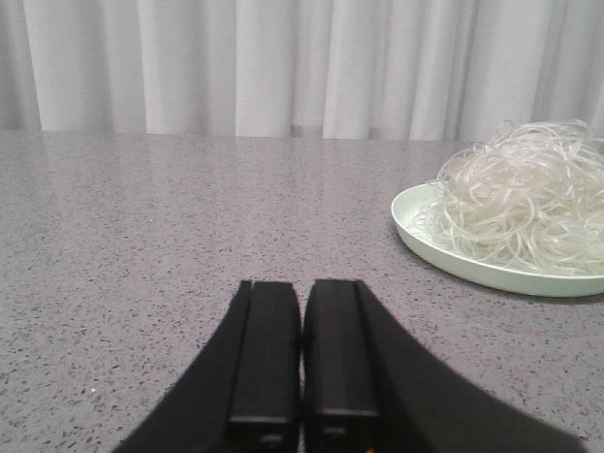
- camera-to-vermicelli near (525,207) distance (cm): 33.3
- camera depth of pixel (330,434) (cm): 7.8
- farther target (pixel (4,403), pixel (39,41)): pixel (39,41)
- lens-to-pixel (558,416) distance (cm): 21.6
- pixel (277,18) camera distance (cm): 64.6
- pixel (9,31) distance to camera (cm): 66.6
